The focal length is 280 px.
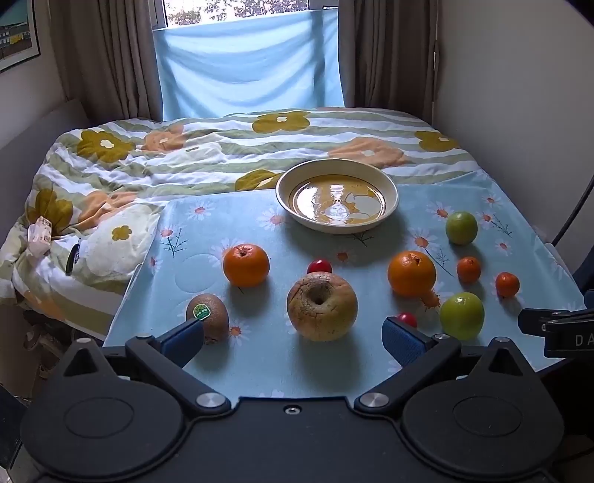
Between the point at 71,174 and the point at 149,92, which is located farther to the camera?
the point at 149,92

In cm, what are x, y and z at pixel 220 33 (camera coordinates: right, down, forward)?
(-41.0, -127.9, 115.7)

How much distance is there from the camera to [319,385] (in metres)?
0.256

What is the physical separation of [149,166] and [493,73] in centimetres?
151.2

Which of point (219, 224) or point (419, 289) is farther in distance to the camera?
point (219, 224)

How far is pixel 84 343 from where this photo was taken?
0.076 metres

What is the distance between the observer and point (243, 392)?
25.4 cm

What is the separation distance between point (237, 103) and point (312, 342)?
5.297 feet

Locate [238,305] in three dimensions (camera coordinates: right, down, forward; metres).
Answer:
(-0.065, 0.058, 0.329)

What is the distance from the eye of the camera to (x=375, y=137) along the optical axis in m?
1.028

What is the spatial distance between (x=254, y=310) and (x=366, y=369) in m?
0.145

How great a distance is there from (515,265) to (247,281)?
40.9 centimetres

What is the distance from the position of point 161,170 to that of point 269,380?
0.980 meters

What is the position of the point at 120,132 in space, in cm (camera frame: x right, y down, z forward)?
(-91.2, -66.2, 115.5)

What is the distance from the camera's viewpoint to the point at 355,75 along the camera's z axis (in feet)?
4.258

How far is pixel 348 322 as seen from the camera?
258 millimetres

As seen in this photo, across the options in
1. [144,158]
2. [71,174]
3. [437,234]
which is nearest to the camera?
[437,234]

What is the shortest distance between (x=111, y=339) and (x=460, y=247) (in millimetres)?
485

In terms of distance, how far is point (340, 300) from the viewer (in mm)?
257

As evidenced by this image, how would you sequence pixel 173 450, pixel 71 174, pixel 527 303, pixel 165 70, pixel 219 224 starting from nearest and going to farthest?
pixel 173 450
pixel 527 303
pixel 219 224
pixel 71 174
pixel 165 70

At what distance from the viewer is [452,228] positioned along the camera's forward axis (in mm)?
358

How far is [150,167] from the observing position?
0.987 m

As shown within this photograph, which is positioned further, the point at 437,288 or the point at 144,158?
the point at 144,158
